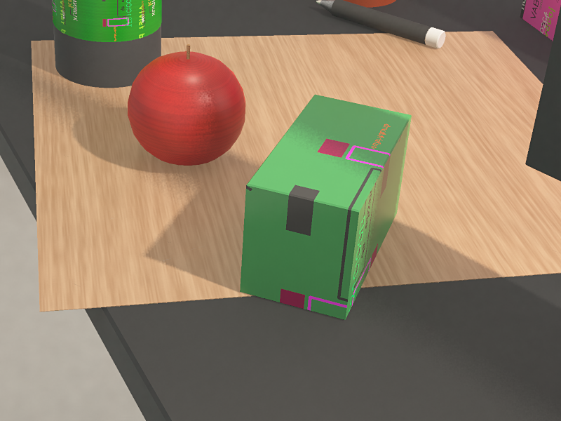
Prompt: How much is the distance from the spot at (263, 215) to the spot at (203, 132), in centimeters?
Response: around 13.4 cm

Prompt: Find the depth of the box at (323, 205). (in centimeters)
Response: around 57.5 cm

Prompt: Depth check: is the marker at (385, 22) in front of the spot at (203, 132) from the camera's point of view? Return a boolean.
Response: false

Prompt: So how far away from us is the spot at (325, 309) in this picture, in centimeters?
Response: around 61.1 cm

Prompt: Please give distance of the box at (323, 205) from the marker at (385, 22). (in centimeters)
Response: around 43.8 cm

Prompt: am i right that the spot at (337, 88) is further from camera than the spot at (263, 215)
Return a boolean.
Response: true

